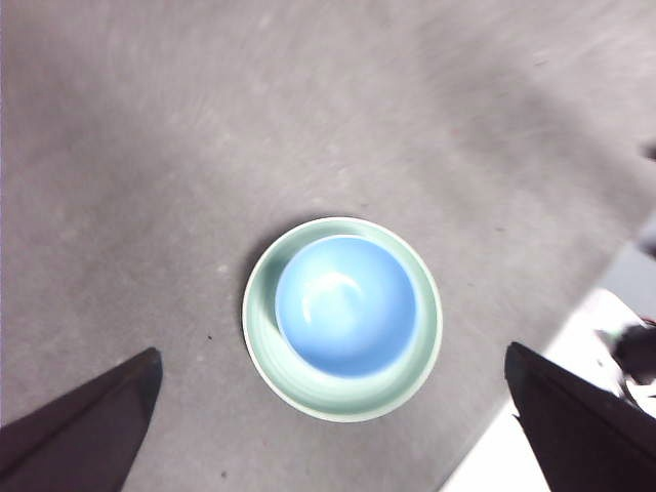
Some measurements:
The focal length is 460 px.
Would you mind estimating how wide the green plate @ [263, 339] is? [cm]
20.0 centimeters.
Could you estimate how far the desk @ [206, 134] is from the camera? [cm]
50.6 centimeters.
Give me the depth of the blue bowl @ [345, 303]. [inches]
18.7 inches.
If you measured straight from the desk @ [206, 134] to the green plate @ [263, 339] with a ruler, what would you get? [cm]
23.0 centimeters.
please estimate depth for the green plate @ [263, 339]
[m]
0.449 meters.
